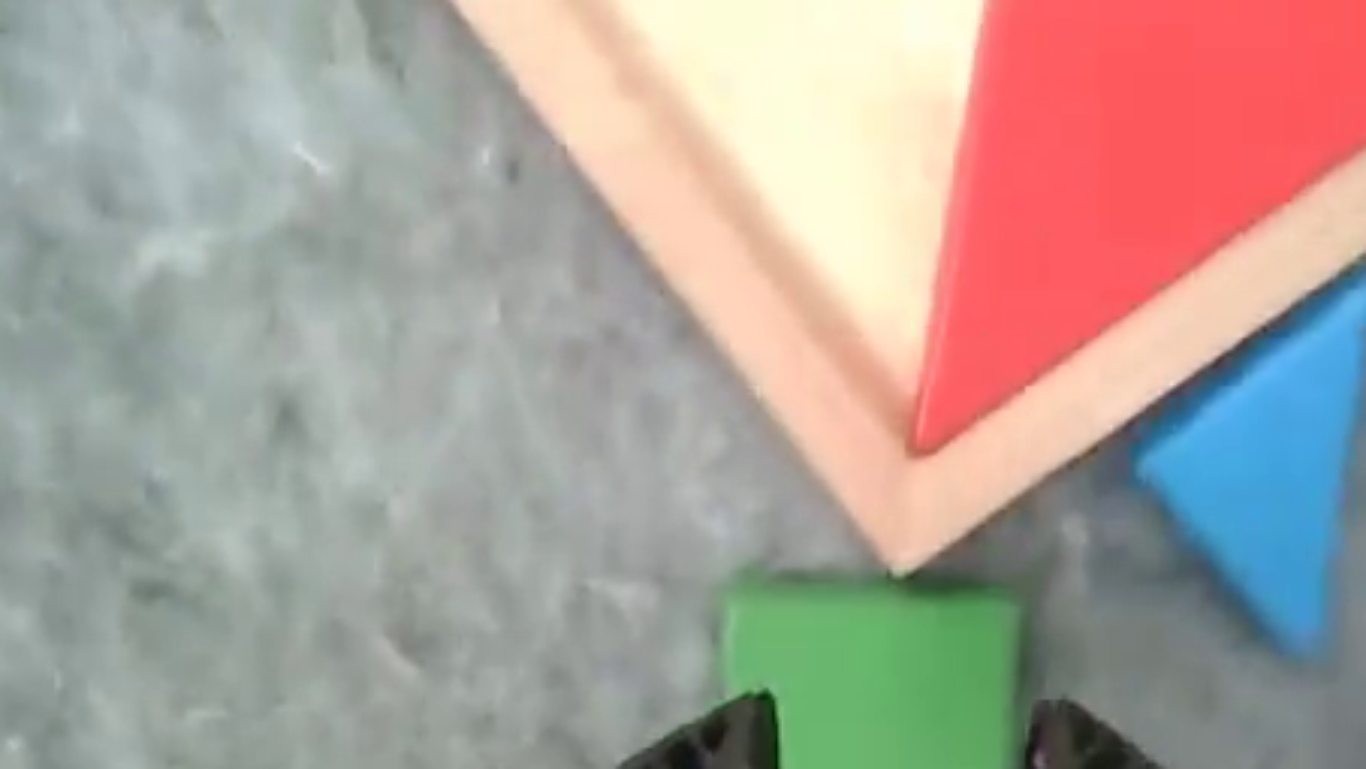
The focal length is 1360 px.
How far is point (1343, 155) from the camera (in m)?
0.152
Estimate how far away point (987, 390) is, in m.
0.155
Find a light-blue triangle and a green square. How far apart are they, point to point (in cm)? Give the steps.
Light-blue triangle: at (1274, 474), depth: about 16.1 cm
Green square: at (872, 670), depth: about 16.4 cm
Difference across the image: about 5.3 cm
Depth difference = 16.4 - 16.1 = 0.3 cm
Straight-line distance = sqrt(difference across the image^2 + depth difference^2) = sqrt(5.3^2 + 0.3^2) = 5.3 cm
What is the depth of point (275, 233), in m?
0.157
